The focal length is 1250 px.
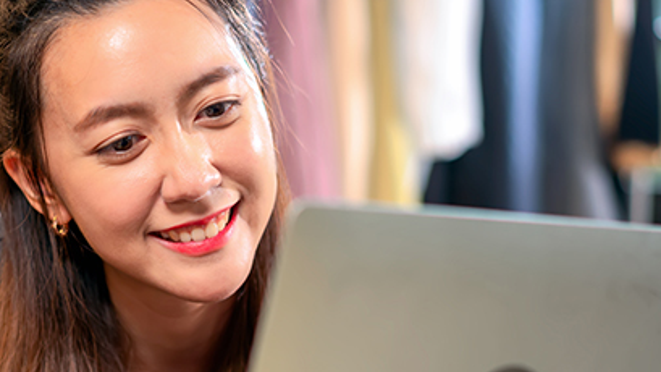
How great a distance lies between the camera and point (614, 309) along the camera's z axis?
2.30ft

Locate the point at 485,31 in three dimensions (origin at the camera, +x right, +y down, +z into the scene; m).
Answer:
(0.31, -0.30, 2.48)

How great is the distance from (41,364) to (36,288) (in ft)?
0.25

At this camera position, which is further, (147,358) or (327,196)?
(327,196)

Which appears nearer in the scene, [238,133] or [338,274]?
[338,274]

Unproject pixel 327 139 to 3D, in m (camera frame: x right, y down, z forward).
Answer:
(-0.01, -0.08, 2.31)

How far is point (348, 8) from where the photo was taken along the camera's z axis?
2.32m

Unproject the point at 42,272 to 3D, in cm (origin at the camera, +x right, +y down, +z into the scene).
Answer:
(-26, 8, 112)

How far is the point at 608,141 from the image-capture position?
239 centimetres

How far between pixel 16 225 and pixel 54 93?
6.4 inches

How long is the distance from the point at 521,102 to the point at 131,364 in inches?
56.7

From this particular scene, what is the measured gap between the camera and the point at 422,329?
0.63 metres

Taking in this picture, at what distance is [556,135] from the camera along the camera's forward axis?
234cm

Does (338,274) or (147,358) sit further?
(147,358)

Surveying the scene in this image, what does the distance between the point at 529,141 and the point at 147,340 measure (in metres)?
1.42

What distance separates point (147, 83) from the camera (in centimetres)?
98

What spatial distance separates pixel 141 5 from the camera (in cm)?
102

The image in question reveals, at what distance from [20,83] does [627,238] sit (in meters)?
0.59

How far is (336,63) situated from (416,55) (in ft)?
0.49

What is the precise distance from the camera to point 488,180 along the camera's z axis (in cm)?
248

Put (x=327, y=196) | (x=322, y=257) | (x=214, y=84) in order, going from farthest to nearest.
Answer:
1. (x=327, y=196)
2. (x=214, y=84)
3. (x=322, y=257)

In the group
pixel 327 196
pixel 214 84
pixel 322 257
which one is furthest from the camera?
pixel 327 196
